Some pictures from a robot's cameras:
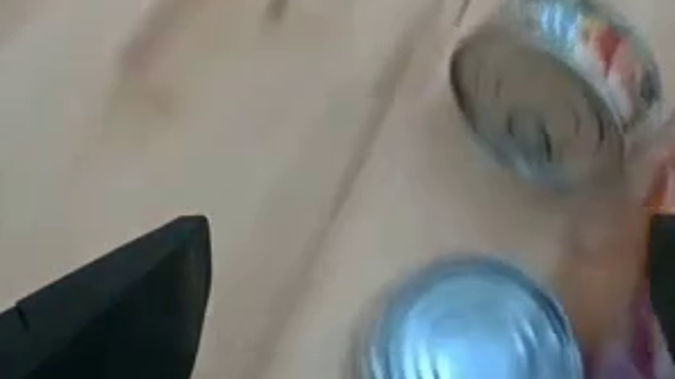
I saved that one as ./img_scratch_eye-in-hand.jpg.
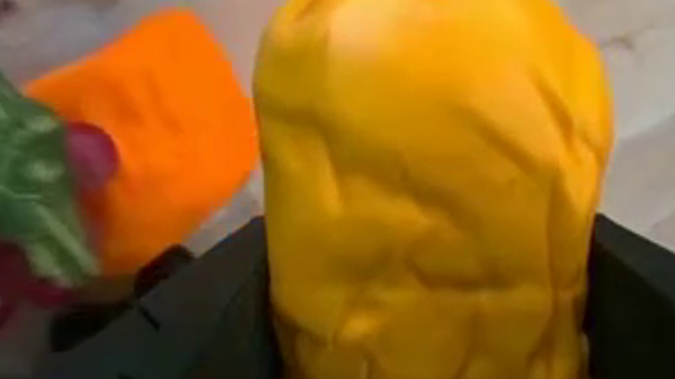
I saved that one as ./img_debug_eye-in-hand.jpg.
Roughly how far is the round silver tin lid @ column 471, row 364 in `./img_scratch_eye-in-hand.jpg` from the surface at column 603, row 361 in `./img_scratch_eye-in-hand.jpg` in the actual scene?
The segment joining the round silver tin lid @ column 471, row 364 in `./img_scratch_eye-in-hand.jpg` and the surface at column 603, row 361 in `./img_scratch_eye-in-hand.jpg` has a length of 0.054 meters.
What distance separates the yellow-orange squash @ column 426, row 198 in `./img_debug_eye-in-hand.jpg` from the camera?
Judging by eye, the yellow-orange squash @ column 426, row 198 in `./img_debug_eye-in-hand.jpg` is 0.083 meters from the camera.
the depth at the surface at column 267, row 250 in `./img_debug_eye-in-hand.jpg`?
Looking through the camera, the surface at column 267, row 250 in `./img_debug_eye-in-hand.jpg` is about 0.093 meters away.
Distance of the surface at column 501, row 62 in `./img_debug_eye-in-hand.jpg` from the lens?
The range from the camera to the surface at column 501, row 62 in `./img_debug_eye-in-hand.jpg` is 0.080 meters.
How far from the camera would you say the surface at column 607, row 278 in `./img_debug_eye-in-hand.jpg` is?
Seen from the camera, the surface at column 607, row 278 in `./img_debug_eye-in-hand.jpg` lies at a depth of 0.091 meters.
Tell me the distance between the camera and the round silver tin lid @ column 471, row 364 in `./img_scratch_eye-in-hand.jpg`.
The distance between the lens and the round silver tin lid @ column 471, row 364 in `./img_scratch_eye-in-hand.jpg` is 0.284 meters.
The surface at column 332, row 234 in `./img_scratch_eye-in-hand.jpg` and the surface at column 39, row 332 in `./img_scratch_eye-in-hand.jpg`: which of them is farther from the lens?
Of the two, the surface at column 332, row 234 in `./img_scratch_eye-in-hand.jpg` and the surface at column 39, row 332 in `./img_scratch_eye-in-hand.jpg`, the farther is the surface at column 332, row 234 in `./img_scratch_eye-in-hand.jpg`.
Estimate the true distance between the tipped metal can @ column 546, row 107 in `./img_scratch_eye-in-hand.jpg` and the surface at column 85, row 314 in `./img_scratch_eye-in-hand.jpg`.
Going straight from the tipped metal can @ column 546, row 107 in `./img_scratch_eye-in-hand.jpg` to the surface at column 85, row 314 in `./img_scratch_eye-in-hand.jpg` covers 0.250 meters.
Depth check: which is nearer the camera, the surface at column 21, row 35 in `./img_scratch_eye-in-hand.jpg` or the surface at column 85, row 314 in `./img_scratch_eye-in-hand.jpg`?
Of the surface at column 85, row 314 in `./img_scratch_eye-in-hand.jpg` and the surface at column 21, row 35 in `./img_scratch_eye-in-hand.jpg`, the one nearer the lens is the surface at column 85, row 314 in `./img_scratch_eye-in-hand.jpg`.
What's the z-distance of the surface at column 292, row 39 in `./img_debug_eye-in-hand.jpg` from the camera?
Along the camera's viewing axis, the surface at column 292, row 39 in `./img_debug_eye-in-hand.jpg` is 0.085 meters out.
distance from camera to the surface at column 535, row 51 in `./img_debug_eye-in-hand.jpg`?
Seen from the camera, the surface at column 535, row 51 in `./img_debug_eye-in-hand.jpg` lies at a depth of 0.082 meters.
